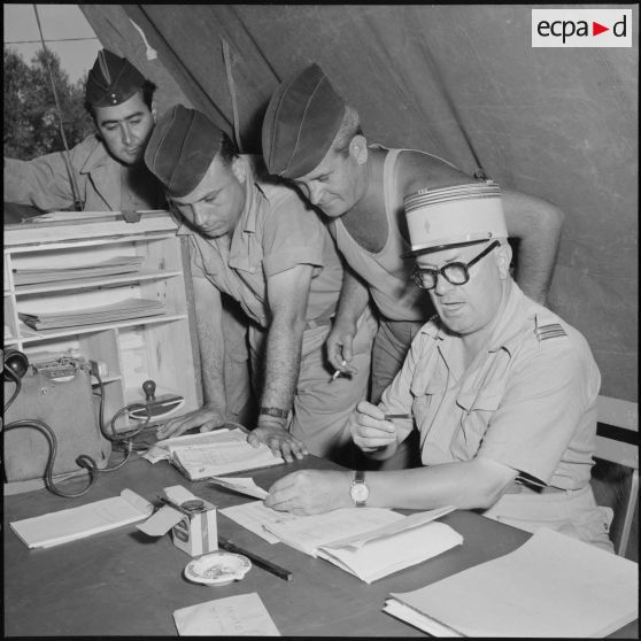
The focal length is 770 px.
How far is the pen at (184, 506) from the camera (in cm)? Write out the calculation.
Opposite edges: (158, 506), (205, 508)
Physical span across the view ≈ 10.3 cm
Apparent span = sqrt((205 - 158)^2 + (508 - 506)^2) = 47 px
Depth = focal length * physical span / apparent span = 770 * 10.3 / 47 = 168.7 cm
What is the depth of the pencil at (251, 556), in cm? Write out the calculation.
Opposite edges: (218, 541), (291, 578)
Physical span across the view ≈ 16.9 cm
Apparent span = sqrt((291 - 218)^2 + (578 - 541)^2) = 82 px
Depth = focal length * physical span / apparent span = 770 * 16.9 / 82 = 158.7 cm
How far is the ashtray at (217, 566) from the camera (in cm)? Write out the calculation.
Opposite edges: (184, 577), (251, 561)
Physical span across the view ≈ 14.0 cm
Apparent span = sqrt((251 - 184)^2 + (577 - 561)^2) = 69 px
Depth = focal length * physical span / apparent span = 770 * 14.0 / 69 = 156.2 cm
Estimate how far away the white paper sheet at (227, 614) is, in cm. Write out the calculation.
Opposite edges: (172, 614), (270, 614)
Physical span across the view ≈ 17.6 cm
Apparent span = 270 - 172 = 98 px
Depth = focal length * physical span / apparent span = 770 * 17.6 / 98 = 138.3 cm
